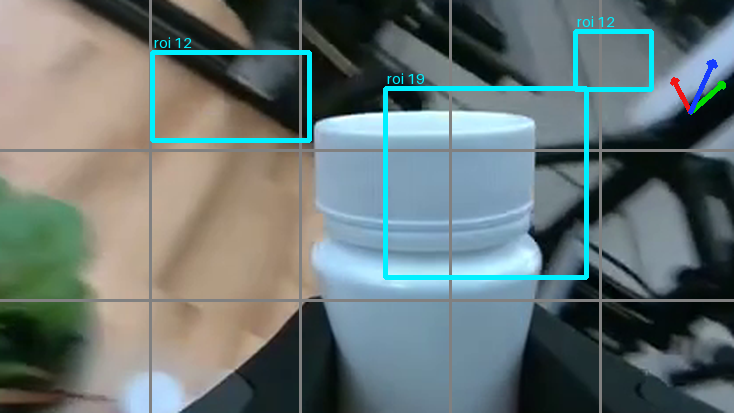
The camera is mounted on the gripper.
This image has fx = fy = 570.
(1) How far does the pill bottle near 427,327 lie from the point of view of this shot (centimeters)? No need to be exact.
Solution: 8 centimetres
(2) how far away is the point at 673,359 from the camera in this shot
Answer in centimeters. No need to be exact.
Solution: 87 centimetres
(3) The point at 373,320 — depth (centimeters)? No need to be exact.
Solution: 8 centimetres
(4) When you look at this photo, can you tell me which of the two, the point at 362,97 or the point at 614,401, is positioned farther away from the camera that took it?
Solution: the point at 362,97
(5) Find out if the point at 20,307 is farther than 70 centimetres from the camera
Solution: no
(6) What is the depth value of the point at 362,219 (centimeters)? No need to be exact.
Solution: 8 centimetres
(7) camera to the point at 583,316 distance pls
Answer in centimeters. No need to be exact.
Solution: 93 centimetres
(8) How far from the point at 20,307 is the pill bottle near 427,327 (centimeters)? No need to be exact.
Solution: 29 centimetres
